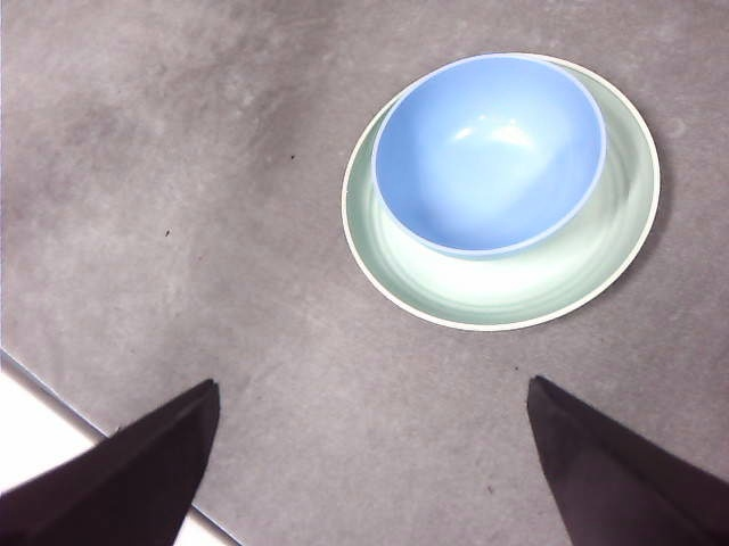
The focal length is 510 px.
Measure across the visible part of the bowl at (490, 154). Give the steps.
Real span ≈ 13.7 cm
Edge pixels: (386, 206), (595, 101)
Apparent span = √((595 − 386)² + (206 − 101)²) = 234 px
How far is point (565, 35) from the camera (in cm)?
38.7
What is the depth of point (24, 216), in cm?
48.3
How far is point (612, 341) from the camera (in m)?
0.306
